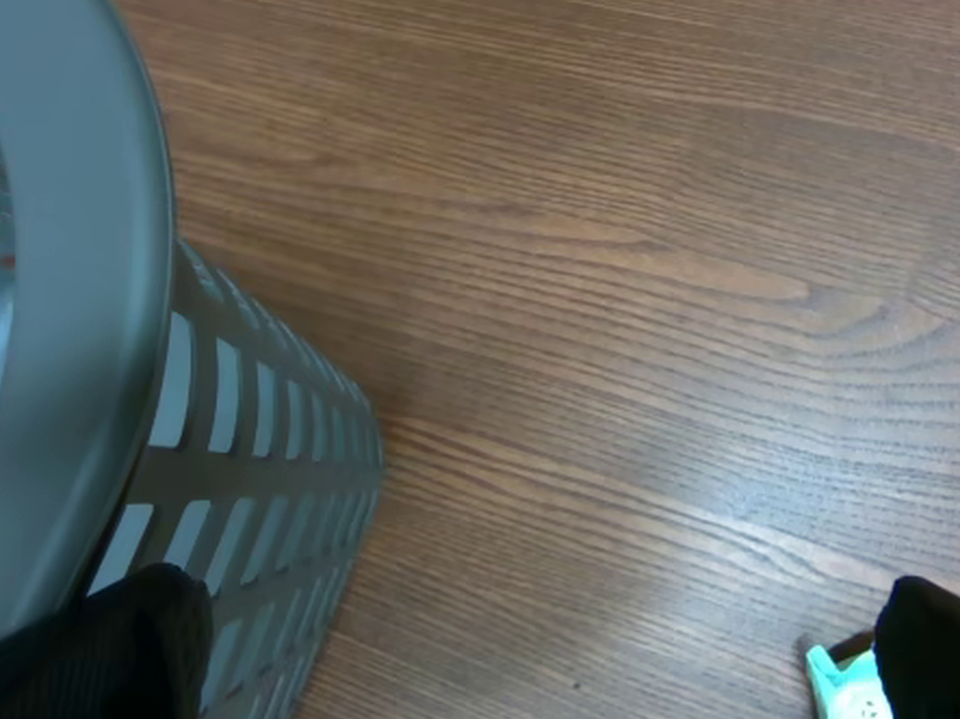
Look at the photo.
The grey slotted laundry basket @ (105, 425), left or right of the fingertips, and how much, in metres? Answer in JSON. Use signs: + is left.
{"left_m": 0.048}
